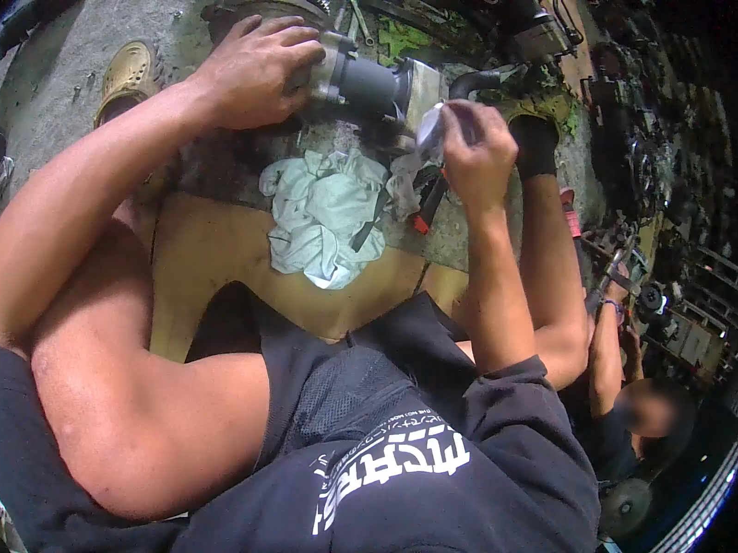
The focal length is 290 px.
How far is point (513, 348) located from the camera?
0.298 meters

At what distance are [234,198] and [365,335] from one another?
1.032ft

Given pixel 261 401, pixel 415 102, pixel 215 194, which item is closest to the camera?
pixel 261 401

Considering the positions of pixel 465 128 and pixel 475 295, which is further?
pixel 475 295

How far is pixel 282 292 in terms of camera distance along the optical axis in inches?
18.31

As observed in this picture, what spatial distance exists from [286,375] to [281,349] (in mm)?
38

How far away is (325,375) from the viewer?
0.355 metres

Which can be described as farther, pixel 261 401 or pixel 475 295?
pixel 475 295

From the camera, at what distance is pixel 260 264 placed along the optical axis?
1.420 ft

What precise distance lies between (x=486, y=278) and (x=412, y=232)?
0.734 ft

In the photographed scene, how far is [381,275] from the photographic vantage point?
506mm

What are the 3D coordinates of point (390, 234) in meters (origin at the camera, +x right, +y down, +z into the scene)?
(0.038, -0.074, 0.490)

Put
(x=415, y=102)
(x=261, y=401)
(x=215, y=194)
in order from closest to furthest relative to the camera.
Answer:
1. (x=261, y=401)
2. (x=415, y=102)
3. (x=215, y=194)

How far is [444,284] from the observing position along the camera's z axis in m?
0.553

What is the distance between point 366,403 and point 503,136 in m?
0.327

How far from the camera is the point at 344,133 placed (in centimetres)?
41.8

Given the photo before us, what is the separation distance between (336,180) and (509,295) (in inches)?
11.25

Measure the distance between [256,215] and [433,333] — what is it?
35.5cm

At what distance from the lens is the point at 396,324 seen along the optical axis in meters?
0.494

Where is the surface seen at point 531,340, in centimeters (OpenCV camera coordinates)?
(20.6, 7.8, 30.9)

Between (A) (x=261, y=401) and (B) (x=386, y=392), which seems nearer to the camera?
(A) (x=261, y=401)

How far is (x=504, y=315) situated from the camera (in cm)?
29.6

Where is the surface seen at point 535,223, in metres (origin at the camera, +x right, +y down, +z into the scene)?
(0.290, -0.093, 0.428)
